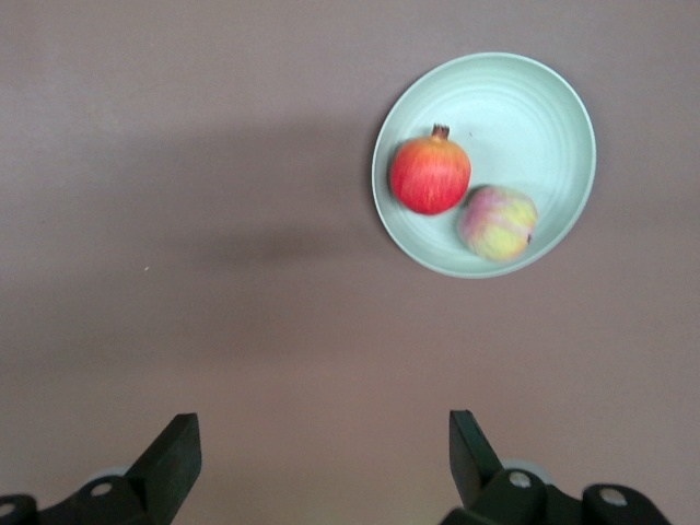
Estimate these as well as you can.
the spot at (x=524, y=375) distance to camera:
53.3cm
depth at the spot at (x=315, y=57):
41.8cm
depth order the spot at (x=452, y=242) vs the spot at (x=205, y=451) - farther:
the spot at (x=205, y=451)
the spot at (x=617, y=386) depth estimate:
53.3cm
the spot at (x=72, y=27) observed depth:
41.8cm
